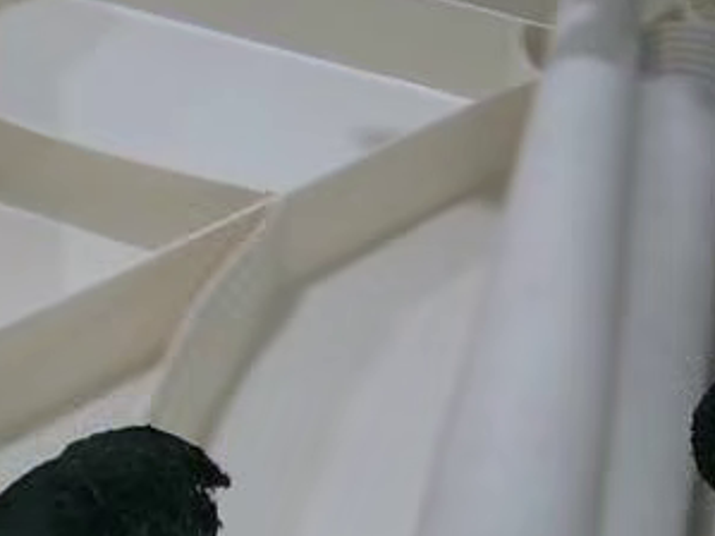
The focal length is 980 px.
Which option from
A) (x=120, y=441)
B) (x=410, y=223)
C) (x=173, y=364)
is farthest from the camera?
(x=410, y=223)

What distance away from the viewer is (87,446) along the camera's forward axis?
0.089 m

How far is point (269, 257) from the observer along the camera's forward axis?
24.8 cm

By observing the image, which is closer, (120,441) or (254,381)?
(120,441)

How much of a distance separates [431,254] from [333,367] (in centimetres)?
5.0

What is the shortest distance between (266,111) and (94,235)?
0.074 metres

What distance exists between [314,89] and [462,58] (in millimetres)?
50

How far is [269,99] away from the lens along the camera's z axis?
32.4 cm

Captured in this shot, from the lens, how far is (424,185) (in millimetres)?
278

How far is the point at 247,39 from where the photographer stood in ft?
1.143

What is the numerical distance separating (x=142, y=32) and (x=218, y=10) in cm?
2.8

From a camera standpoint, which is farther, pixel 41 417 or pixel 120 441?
pixel 41 417

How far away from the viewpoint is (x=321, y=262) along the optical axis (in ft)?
0.869

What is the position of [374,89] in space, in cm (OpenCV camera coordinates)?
(0.6, -5.9, 32.9)

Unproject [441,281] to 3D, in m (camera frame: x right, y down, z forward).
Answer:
(0.023, 0.004, 0.266)

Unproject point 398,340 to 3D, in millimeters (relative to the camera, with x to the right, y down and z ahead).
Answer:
(11, 19, 249)

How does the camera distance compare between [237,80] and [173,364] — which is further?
[237,80]

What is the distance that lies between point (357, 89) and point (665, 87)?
0.100m

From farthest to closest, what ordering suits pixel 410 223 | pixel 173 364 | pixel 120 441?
pixel 410 223 > pixel 173 364 > pixel 120 441

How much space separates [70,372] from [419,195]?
0.108 meters

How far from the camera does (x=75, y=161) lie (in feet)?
0.871

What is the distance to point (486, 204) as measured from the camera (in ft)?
0.956

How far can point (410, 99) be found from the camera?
326mm
